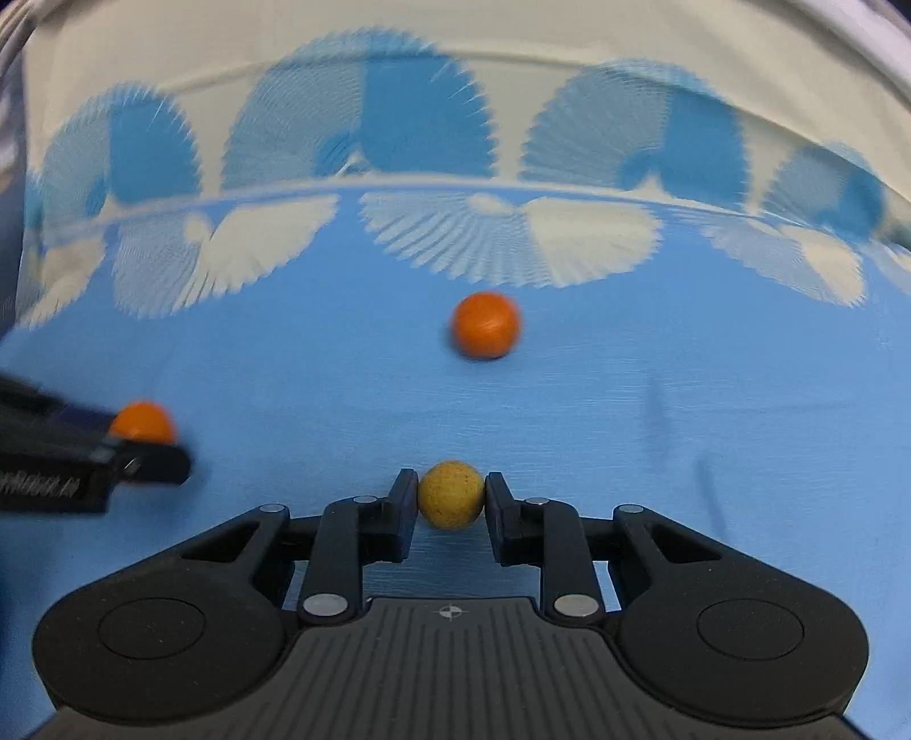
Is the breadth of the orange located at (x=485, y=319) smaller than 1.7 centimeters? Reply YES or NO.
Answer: NO
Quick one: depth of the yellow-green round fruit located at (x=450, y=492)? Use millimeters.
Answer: 128 millimeters
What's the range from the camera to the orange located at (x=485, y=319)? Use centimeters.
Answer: 22.5 centimeters
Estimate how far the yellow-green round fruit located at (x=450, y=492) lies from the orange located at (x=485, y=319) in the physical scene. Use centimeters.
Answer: 11.9 centimeters
